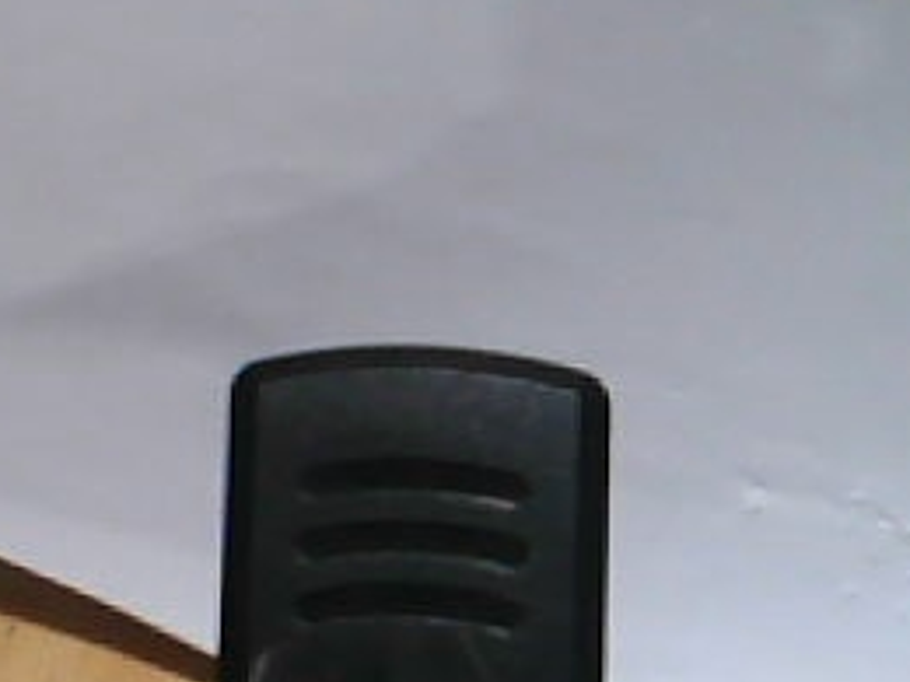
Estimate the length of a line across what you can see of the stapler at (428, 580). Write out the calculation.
Actual span: about 2.9 cm
Edge pixels: (223, 573), (604, 587)
Span in the image = sqrt((604 - 223)^2 + (587 - 573)^2) = 381 px
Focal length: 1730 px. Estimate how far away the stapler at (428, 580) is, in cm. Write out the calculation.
Depth = focal length * actual span / span in the image = 1730 * 2.9 / 381 = 13.2 cm
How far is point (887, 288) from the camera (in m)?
0.248
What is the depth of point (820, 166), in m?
0.256
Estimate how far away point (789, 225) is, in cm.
25.2
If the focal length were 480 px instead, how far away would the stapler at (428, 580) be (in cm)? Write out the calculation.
Depth = focal length * actual span / span in the image = 480 * 2.9 / 381 = 3.7 cm
